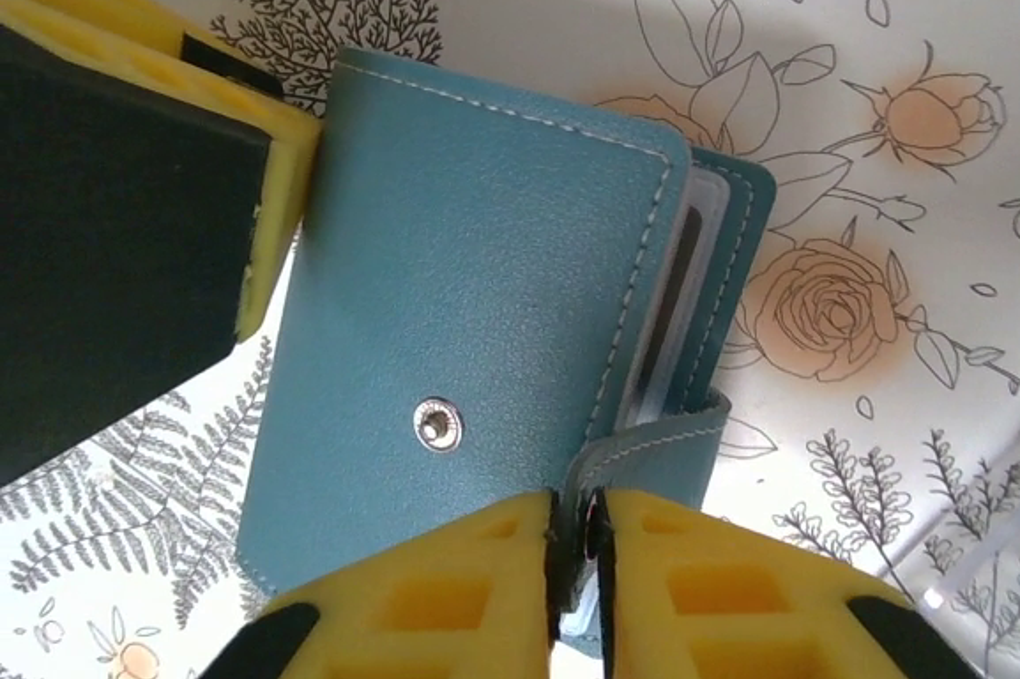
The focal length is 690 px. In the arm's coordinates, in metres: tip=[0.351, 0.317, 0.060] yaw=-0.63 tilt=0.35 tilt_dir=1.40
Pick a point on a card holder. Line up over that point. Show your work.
Card holder: pixel (492, 228)
Going straight down, the gripper lands at: (579, 522)
Gap right in the picture ≈ -0.013 m
Gap up in the picture ≈ 0.039 m
Picture right, in the arm's axes = (cos(yaw), sin(yaw)) = (cos(-0.63), sin(-0.63)) = (0.808, -0.589)
Picture up, in the arm's axes = (-sin(yaw), cos(yaw)) = (0.589, 0.808)
Move = gap right * picture right + gap up * picture up = -0.013 * (0.808, -0.589) + 0.039 * (0.589, 0.808) = (0.012, 0.039) m
Goal = tip + move = (0.351, 0.317) + (0.012, 0.039) = (0.363, 0.356) m
Length of the move = sqrt(0.012^2 + 0.039^2) = 0.041 m
Lined up to begin with (within 0.02 m)? 0.041 >= 0.02, so no
